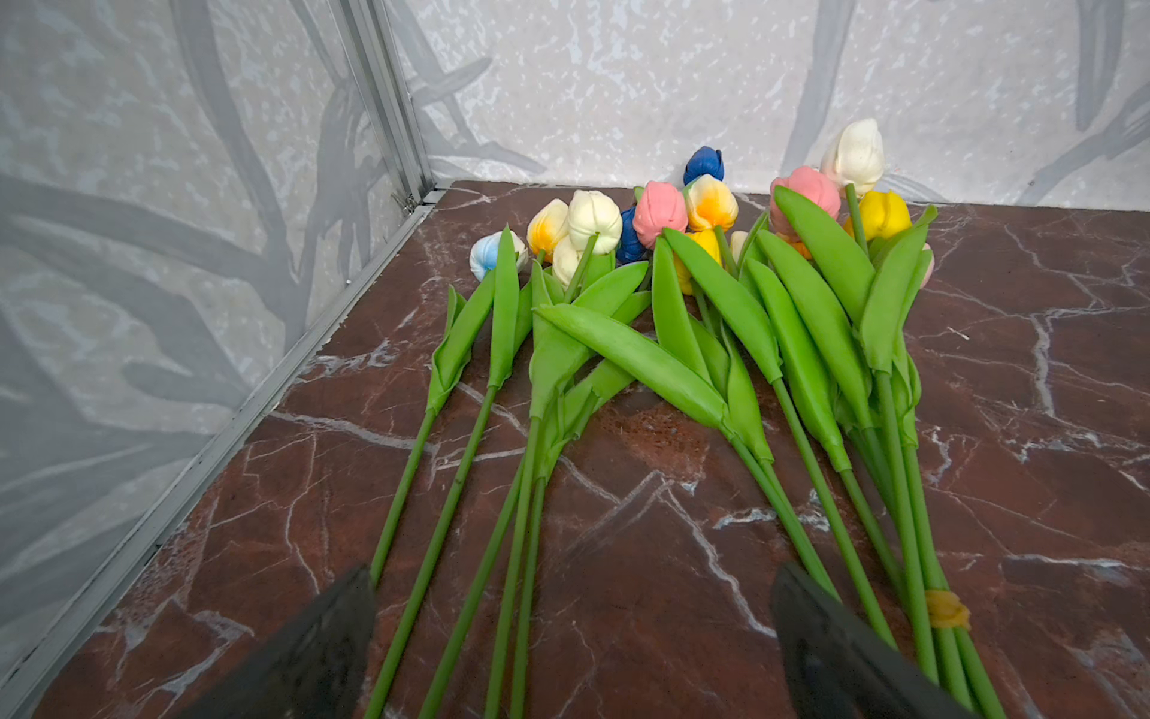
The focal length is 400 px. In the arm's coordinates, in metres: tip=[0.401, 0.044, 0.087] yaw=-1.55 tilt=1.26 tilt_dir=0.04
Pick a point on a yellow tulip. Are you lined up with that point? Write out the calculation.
Yellow tulip: at (884, 211)
Where the gripper would land if lowered straight down: (580, 666)
Offset right in the picture: about 0.186 m
Offset up in the picture: about 0.192 m
Picture right, in the arm's axes = (cos(yaw), sin(yaw)) = (cos(-1.55), sin(-1.55)) = (0.021, -1.000)
Picture up, in the arm's axes = (-sin(yaw), cos(yaw)) = (1.000, 0.021)
Move = offset right * picture right + offset up * picture up = 0.186 * (0.021, -1.000) + 0.192 * (1.000, 0.021) = (0.196, -0.182) m
Goal = tip + move = (0.401, 0.044) + (0.196, -0.182) = (0.597, -0.138) m
Length of the move = sqrt(0.196^2 + (-0.182)^2) = 0.267 m
Lined up (within 0.02 m)? 0.267 >= 0.02, so no
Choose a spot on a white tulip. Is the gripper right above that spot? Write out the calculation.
White tulip: at (852, 160)
Where the gripper would land if lowered straight down: (580, 666)
Offset right in the picture: about 0.172 m
Offset up in the picture: about 0.217 m
Picture right, in the arm's axes = (cos(yaw), sin(yaw)) = (cos(-1.55), sin(-1.55)) = (0.021, -1.000)
Picture up, in the arm's axes = (-sin(yaw), cos(yaw)) = (1.000, 0.021)
Move = offset right * picture right + offset up * picture up = 0.172 * (0.021, -1.000) + 0.217 * (1.000, 0.021) = (0.221, -0.167) m
Goal = tip + move = (0.401, 0.044) + (0.221, -0.167) = (0.622, -0.123) m
Length of the move = sqrt(0.221^2 + (-0.167)^2) = 0.277 m
Lined up (within 0.02 m)? 0.277 >= 0.02, so no
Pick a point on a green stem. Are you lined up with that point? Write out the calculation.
Green stem: at (429, 415)
Where the gripper would land if lowered straight down: (580, 666)
Offset right in the picture: about -0.078 m
Offset up in the picture: about 0.102 m
Picture right, in the arm's axes = (cos(yaw), sin(yaw)) = (cos(-1.55), sin(-1.55)) = (0.021, -1.000)
Picture up, in the arm's axes = (-sin(yaw), cos(yaw)) = (1.000, 0.021)
Move = offset right * picture right + offset up * picture up = -0.078 * (0.021, -1.000) + 0.102 * (1.000, 0.021) = (0.100, 0.080) m
Goal = tip + move = (0.401, 0.044) + (0.100, 0.080) = (0.501, 0.124) m
Length of the move = sqrt(0.100^2 + 0.080^2) = 0.128 m
Lined up (within 0.02 m)? 0.128 >= 0.02, so no
